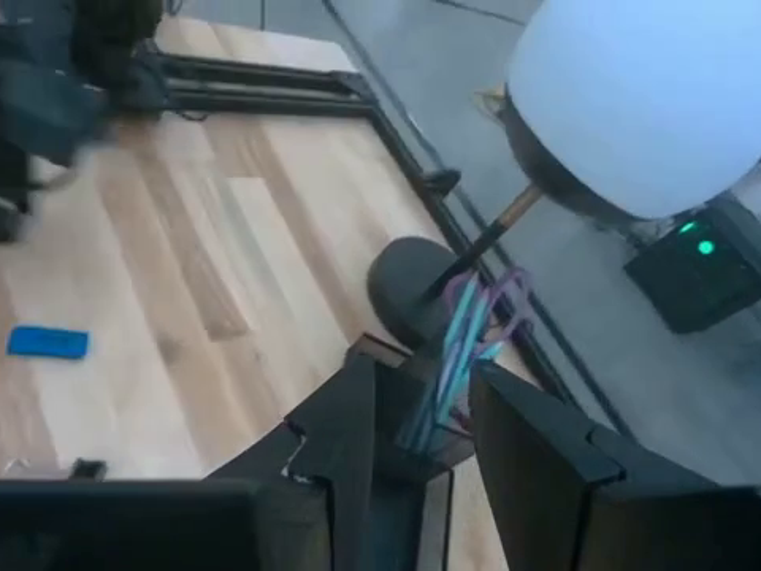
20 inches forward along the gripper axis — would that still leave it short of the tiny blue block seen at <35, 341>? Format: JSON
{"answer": false}
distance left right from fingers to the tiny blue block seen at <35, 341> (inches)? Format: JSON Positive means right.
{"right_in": -10.1}
